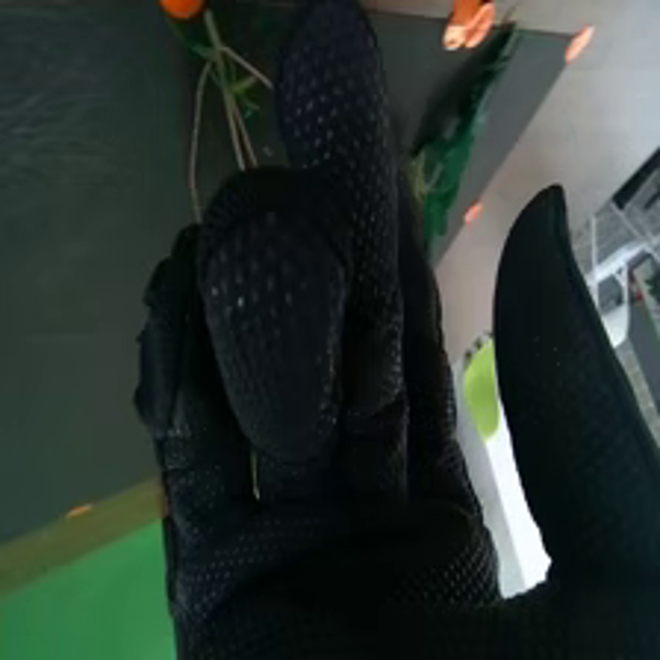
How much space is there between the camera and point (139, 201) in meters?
0.135

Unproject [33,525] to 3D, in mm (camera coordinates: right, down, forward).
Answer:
(-255, 95, 282)

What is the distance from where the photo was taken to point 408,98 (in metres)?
0.156

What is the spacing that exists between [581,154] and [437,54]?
0.195 m

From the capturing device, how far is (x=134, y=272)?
0.518 ft

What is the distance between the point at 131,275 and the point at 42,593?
124.7cm

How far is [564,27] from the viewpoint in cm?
17.0

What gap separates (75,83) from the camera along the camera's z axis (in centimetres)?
10.1

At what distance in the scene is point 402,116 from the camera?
0.161 meters

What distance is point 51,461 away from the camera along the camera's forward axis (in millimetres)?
232

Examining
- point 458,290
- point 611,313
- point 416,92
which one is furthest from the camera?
point 611,313

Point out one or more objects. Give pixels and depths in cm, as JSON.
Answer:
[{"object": "dark green sprig", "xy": [461, 139], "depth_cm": 17.6}]

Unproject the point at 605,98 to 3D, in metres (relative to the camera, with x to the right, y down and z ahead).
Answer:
(0.187, -0.088, 0.226)

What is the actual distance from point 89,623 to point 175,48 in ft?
4.231

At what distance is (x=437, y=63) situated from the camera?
0.493 feet

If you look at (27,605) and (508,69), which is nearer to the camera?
(508,69)

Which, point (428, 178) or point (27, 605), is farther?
point (27, 605)

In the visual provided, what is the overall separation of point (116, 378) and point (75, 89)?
133 mm
